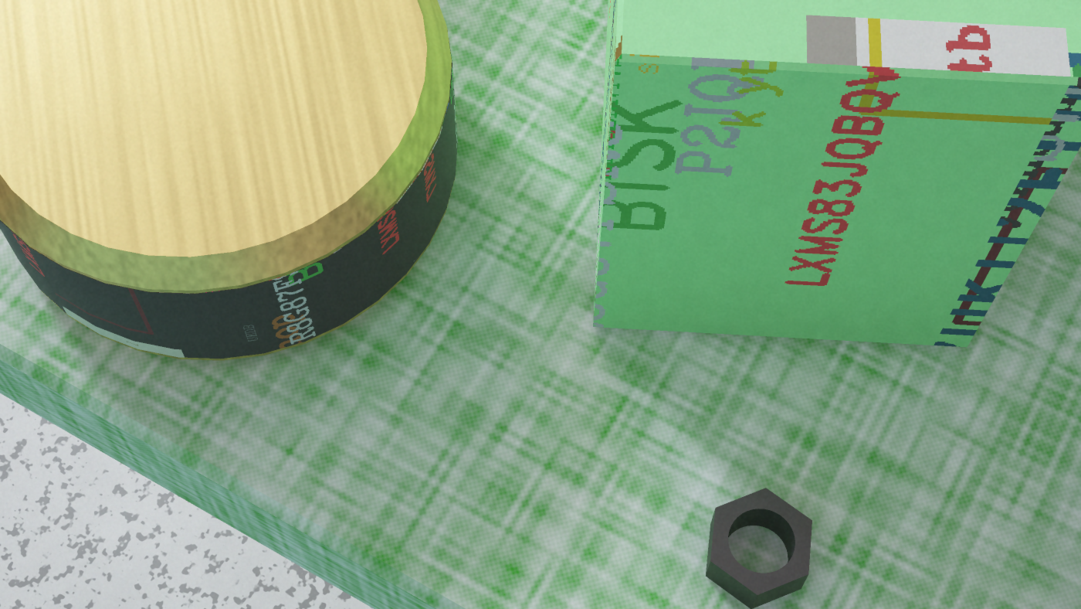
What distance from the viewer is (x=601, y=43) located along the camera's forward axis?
32.4 centimetres

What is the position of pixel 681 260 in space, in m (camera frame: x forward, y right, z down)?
(0.271, 0.023, -0.007)

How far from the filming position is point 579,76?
0.321 m

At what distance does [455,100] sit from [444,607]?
0.327ft

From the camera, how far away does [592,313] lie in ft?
0.977

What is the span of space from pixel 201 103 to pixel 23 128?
0.029 meters

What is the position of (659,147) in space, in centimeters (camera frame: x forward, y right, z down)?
(24.1, 1.7, -2.3)

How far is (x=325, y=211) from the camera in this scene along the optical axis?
267mm

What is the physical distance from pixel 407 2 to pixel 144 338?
73mm

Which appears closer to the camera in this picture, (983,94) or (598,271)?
(983,94)

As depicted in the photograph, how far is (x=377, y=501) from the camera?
282 mm

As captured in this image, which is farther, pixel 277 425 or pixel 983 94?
pixel 277 425

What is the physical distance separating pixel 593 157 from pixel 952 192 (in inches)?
3.30

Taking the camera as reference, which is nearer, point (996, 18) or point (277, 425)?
point (996, 18)

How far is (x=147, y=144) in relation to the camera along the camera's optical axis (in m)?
0.272

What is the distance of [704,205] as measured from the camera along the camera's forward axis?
0.255 m

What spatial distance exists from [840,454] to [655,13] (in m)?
0.097

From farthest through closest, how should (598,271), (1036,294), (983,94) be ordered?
(1036,294)
(598,271)
(983,94)

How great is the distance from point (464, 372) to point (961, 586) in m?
0.092

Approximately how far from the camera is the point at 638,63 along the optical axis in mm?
222

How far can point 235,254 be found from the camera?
10.37 inches

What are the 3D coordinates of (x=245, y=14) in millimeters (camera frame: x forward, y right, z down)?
(284, -51, -50)

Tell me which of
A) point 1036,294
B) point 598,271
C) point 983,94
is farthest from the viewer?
point 1036,294
